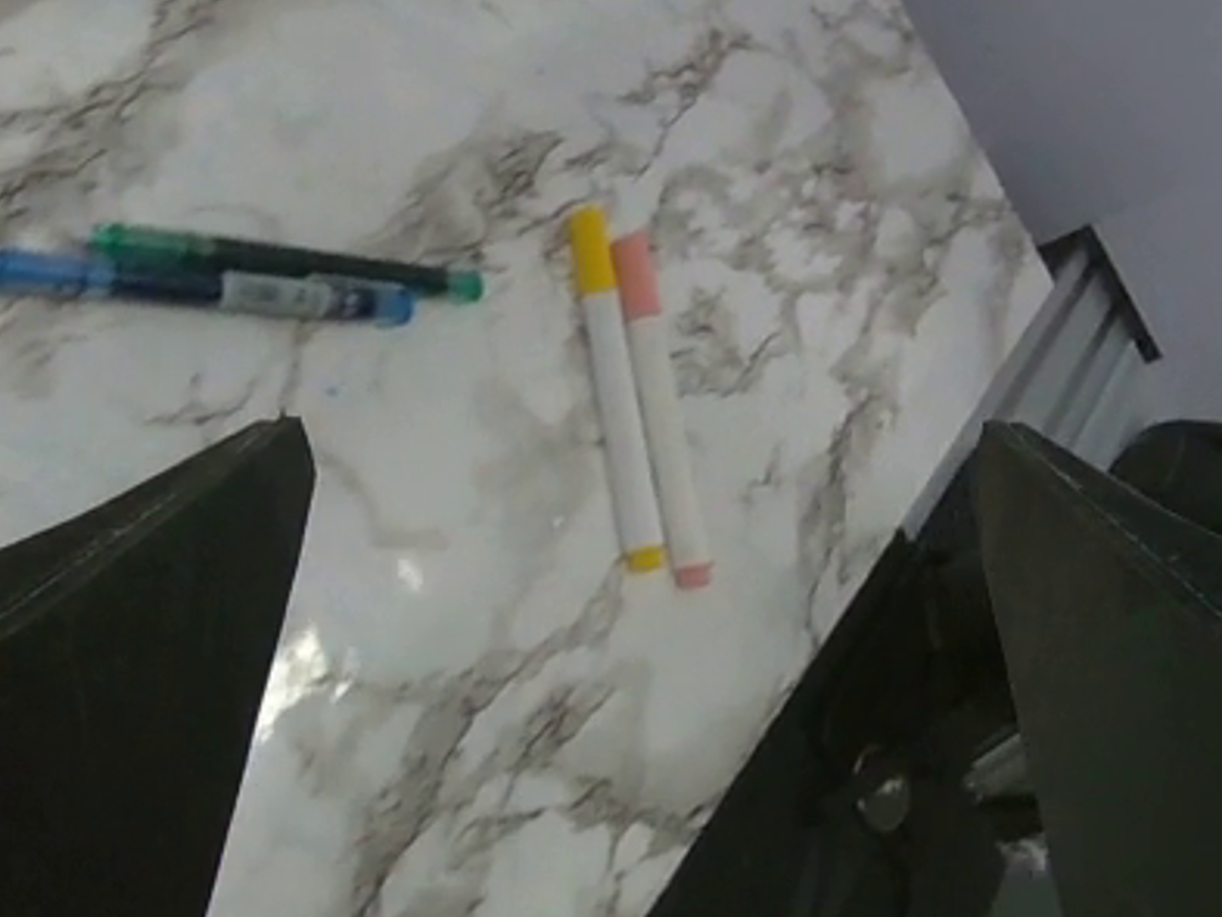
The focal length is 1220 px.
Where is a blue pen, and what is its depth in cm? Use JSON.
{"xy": [23, 271], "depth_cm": 27.7}
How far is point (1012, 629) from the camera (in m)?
0.135
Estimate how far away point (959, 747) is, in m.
0.472
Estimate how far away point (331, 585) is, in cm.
31.5
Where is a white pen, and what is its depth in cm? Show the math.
Position in the image: (688, 542)
Edge pixels: (628, 238), (695, 586)
Size in pixels = √((695 - 628)² + (586 - 238)²) = 354 px
Physical size ≈ 12.1 cm
Depth = focal length · physical size / size in pixels = 1220 · 12.1 / 354 = 41.7 cm
